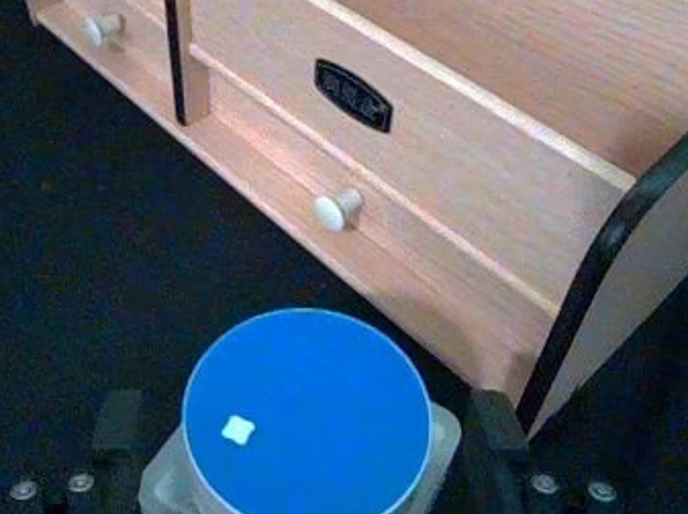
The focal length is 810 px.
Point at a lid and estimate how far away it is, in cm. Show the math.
Location: (307, 421)
Edges: (184, 422), (429, 422)
Size in pixels = 429 − 184 = 245 px
Physical size ≈ 5.1 cm
Distance from the camera = focal length × physical size ÷ size in pixels = 810 × 5.1 ÷ 245 = 16.9 cm
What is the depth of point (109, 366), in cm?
24.4
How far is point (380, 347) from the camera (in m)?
0.181
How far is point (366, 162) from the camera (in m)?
0.239
